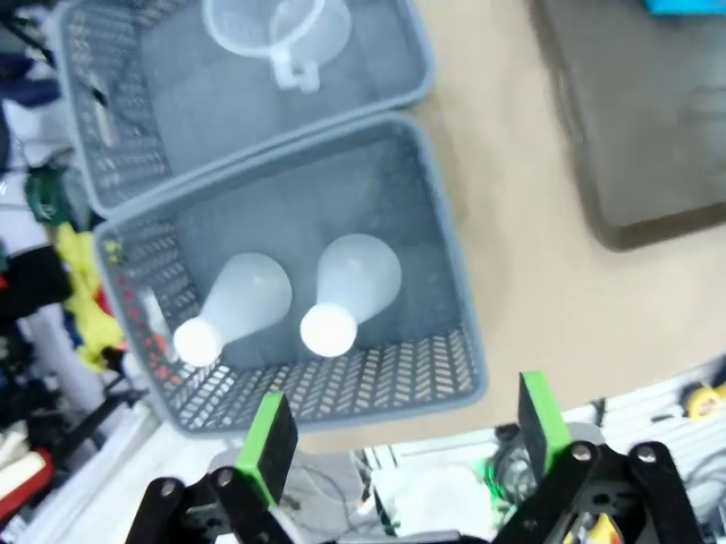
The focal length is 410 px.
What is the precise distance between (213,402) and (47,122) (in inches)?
71.61

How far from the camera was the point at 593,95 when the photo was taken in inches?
12.77

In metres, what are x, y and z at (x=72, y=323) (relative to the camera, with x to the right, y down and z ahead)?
(-1.189, 0.182, 1.369)

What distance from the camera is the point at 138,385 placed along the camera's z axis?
4.839 feet

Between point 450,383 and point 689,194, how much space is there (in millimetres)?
322

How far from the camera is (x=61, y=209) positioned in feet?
4.256

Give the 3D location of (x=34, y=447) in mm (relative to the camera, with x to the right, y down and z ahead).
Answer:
(-1058, 539, 929)

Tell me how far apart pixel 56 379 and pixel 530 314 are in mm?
2464

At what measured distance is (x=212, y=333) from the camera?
12.31 inches

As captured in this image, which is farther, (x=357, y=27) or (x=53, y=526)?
(x=53, y=526)

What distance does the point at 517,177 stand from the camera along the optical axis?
1.206 feet

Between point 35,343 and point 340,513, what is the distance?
192.6cm

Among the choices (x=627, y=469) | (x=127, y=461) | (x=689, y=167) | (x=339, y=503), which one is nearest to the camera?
(x=627, y=469)

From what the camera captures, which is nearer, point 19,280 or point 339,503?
point 19,280

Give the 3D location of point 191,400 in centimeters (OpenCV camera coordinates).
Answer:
(-18.4, 12.9, 39.6)

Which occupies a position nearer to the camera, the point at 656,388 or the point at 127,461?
the point at 656,388

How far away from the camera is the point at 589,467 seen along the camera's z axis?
8.4cm

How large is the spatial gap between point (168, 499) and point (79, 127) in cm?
35.1

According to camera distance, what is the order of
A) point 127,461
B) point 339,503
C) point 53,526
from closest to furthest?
point 53,526 < point 127,461 < point 339,503

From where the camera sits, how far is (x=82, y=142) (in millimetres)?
294

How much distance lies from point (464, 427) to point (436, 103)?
0.362m

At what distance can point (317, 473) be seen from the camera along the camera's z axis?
67.96 inches

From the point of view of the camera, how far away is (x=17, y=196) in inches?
55.87
